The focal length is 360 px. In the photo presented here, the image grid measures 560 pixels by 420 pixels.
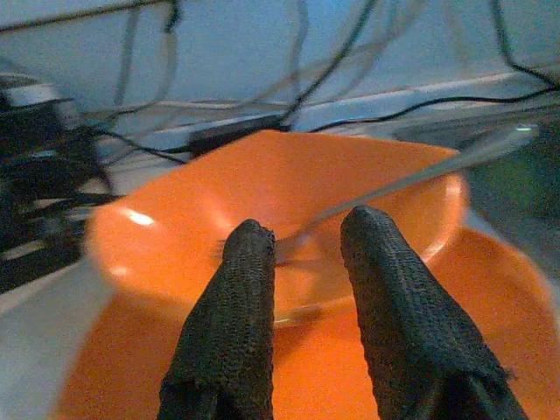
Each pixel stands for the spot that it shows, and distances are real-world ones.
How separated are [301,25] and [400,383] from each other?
18.53 inches

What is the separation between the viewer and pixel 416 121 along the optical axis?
18.94 inches

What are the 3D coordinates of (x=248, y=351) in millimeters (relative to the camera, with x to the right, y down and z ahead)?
(-6, 24, 60)

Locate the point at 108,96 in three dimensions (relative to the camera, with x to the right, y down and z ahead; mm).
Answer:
(-248, -161, 498)

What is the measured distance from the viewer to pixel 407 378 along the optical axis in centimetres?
5.9

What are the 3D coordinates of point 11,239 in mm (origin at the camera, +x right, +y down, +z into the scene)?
(-215, 23, 279)

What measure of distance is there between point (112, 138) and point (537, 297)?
0.518m

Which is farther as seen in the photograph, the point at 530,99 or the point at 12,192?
the point at 530,99

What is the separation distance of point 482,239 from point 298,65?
355 mm

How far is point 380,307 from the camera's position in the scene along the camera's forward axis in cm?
7.0

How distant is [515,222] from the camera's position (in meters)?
0.249

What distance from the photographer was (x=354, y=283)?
8.9 cm

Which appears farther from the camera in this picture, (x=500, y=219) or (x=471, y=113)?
(x=471, y=113)

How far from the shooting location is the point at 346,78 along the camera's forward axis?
492 mm

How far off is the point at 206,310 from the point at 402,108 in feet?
1.643

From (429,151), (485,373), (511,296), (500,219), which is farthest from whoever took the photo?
(500,219)

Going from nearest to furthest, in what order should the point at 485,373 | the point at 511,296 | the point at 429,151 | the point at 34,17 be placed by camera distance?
1. the point at 485,373
2. the point at 511,296
3. the point at 429,151
4. the point at 34,17

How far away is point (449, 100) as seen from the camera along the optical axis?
0.499 metres

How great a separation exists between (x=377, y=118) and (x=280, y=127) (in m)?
0.140

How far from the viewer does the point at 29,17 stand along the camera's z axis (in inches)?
17.74

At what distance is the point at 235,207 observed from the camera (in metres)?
0.259

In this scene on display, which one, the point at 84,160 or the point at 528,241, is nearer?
the point at 528,241

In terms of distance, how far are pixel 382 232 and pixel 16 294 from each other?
0.304 m
